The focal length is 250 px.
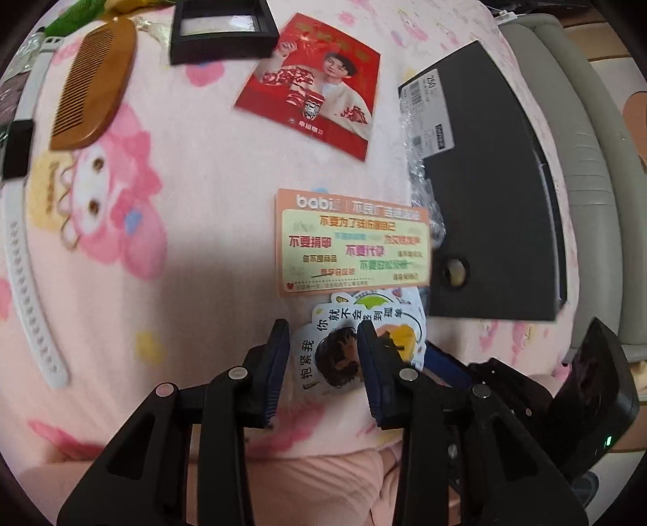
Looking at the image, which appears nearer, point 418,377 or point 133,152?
point 418,377

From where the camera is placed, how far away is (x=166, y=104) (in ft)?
0.352

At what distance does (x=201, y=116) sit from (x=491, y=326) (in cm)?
41.8

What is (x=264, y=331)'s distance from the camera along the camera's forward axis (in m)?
0.142

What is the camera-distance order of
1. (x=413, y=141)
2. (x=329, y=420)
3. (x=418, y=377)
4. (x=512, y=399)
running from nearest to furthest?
(x=418, y=377), (x=512, y=399), (x=329, y=420), (x=413, y=141)

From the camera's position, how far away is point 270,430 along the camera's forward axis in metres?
0.146

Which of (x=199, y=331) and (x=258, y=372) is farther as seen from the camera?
(x=199, y=331)

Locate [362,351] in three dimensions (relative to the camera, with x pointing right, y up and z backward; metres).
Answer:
(0.017, -0.038, -0.100)

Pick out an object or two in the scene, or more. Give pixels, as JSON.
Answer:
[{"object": "sticker", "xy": [343, 344]}]

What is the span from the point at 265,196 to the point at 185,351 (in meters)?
0.101

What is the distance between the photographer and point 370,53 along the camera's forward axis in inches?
7.53

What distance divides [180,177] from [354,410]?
20.6 centimetres

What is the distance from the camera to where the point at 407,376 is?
0.074 meters

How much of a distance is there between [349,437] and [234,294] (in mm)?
161

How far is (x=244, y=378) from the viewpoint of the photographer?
0.073m

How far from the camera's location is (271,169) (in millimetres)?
144

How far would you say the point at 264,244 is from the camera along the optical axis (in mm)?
142

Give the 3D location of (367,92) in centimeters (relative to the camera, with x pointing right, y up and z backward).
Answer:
(4.1, 15.4, -18.3)
